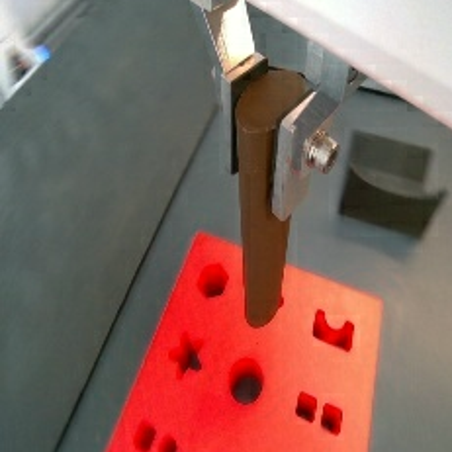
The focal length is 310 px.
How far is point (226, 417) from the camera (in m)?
0.30
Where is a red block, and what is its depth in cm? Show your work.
Pixel: (314, 368)
Edges: (146, 358), (368, 440)
Span in the image = √((368 − 146)² + (440 − 358)²) = 237 px
True span ≈ 22.7 cm
Depth = focal length × true span ÷ span in the image = 310 × 22.7 ÷ 237 = 29.7 cm
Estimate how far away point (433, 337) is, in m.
0.37
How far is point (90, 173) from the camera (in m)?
0.39
